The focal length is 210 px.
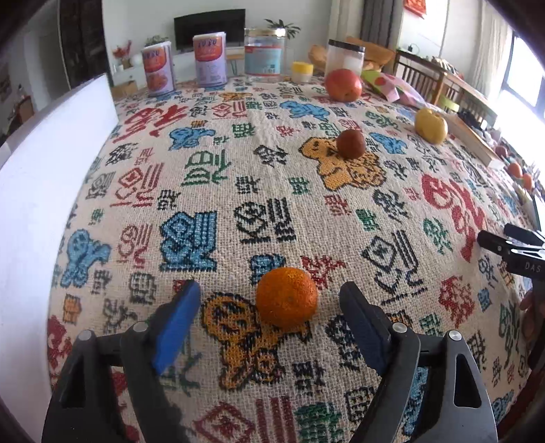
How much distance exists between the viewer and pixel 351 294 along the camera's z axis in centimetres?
10.0

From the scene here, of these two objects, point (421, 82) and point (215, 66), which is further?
point (421, 82)

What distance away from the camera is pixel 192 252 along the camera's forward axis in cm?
13.5

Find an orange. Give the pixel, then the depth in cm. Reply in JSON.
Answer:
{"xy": [286, 296], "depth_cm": 9.7}

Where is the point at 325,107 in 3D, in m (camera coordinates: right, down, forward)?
(0.088, -0.186, 0.306)

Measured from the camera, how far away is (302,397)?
3.25 inches

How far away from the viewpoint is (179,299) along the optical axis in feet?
0.29

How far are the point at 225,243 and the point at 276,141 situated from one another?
0.448ft

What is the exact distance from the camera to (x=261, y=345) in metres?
0.10

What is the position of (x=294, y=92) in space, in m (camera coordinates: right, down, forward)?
(0.043, -0.241, 0.347)

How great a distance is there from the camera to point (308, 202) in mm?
168

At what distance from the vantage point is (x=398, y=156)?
0.22m

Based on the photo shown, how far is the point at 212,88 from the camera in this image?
1.147 feet

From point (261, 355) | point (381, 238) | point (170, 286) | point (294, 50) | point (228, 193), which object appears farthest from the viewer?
point (294, 50)

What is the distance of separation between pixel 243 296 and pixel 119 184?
0.559 ft

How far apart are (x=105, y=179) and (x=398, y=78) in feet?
2.11

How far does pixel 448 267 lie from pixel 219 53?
47.3cm

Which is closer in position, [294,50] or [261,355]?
[261,355]
